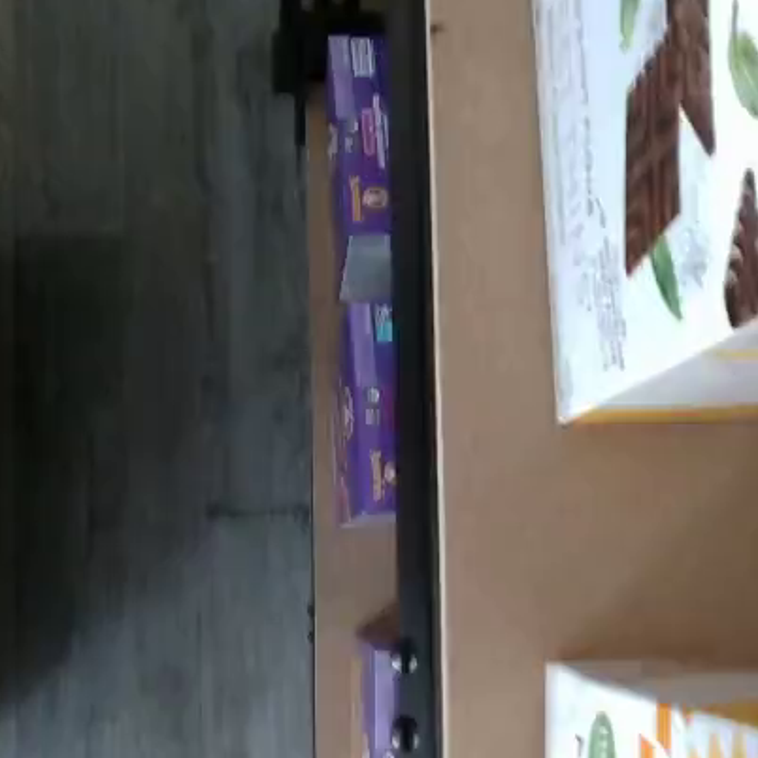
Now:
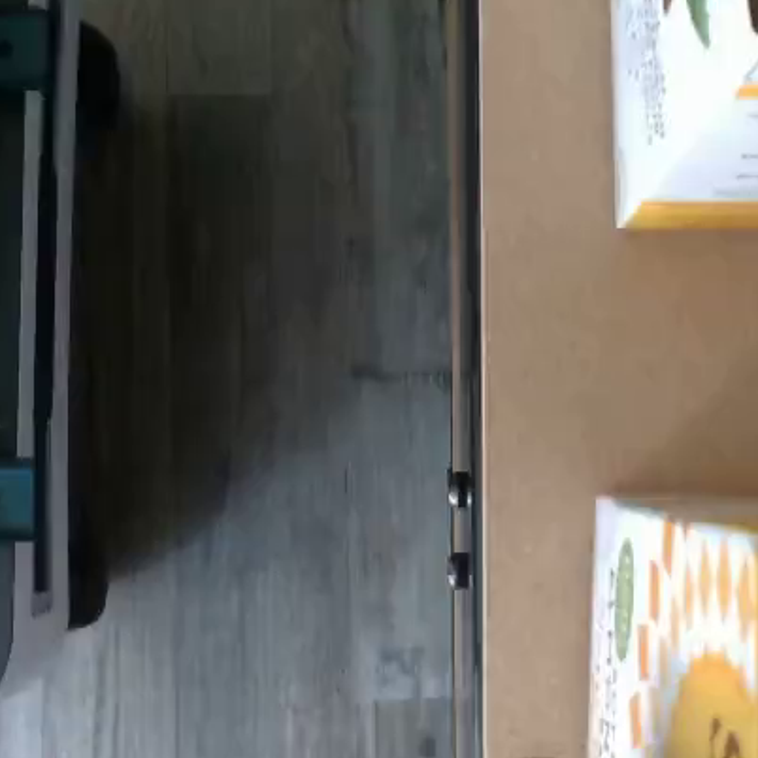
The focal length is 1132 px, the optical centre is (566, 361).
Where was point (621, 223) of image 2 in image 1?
[563, 417]
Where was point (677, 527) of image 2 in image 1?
[675, 713]
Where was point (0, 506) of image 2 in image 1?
out of view
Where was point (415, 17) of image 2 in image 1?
[272, 162]
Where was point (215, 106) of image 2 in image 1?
[66, 246]
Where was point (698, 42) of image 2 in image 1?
[668, 313]
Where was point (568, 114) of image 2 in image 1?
[514, 325]
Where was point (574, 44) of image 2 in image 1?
[516, 266]
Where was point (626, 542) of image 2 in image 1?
[601, 715]
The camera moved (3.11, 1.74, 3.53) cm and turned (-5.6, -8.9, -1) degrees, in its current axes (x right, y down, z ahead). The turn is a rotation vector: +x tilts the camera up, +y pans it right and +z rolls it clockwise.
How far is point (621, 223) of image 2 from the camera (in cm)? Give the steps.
Match in image 1: (563, 417)
Lens distortion: small
Without the rotation = (563, 417) rotated by (5.6, 8.9, 1) degrees = (740, 308)
Disparity in x = 740 - 621 = 119 px
Pixels from centre = 740 - 566 = 174 px
Depth = (focal length * move right - pixels from centre * move ahead) / disparity = (1132 * 3.11 - 174 * 3.53) / 119 = (3520.52 - 614.22) / 119 = 2906.3 / 119 = 24.4 cm
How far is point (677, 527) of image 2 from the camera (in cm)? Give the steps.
Match in image 1: (675, 713)
Lens distortion: small
Without the rotation = (675, 713) rotated by (5.6, 8.9, 1) degrees = (846, 606)
Disparity in x = 846 - 677 = 169 px
Pixels from centre = 846 - 566 = 280 px
Depth = (focal length * move right - pixels from centre * move ahead) / disparity = (1132 * 3.11 - 280 * 3.53) / 169 = (3520.52 - 988.4) / 169 = 2532.12 / 169 = 15.0 cm
